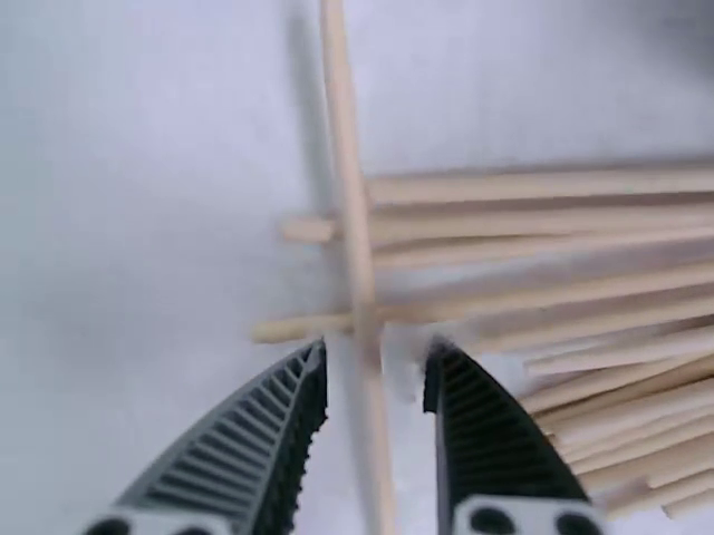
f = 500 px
**Question:** What is the distance between the camera and point <579, 223>?
**Answer:** 12.5 cm.

**Question:** Please report the distance between the lens and point <216, 280>.
**Answer:** 13.6 cm.

**Question:** Say the depth of point <482, 297>.
**Answer:** 13.4 cm.

**Question:** Tell me how much more distant point <334, 518> is than point <488, 246>.
**Answer:** 3.4 cm.

**Question:** From this vantage point, how far off is point <707, 446>?
**Answer:** 14.4 cm.

**Question:** Give an estimate of the distance between point <707, 446> and point <216, 280>.
**Answer:** 14.7 cm.

**Question:** If you stretched a string from point <334, 518> straight to point <579, 223>, how long would it be?
**Answer:** 11.6 cm.

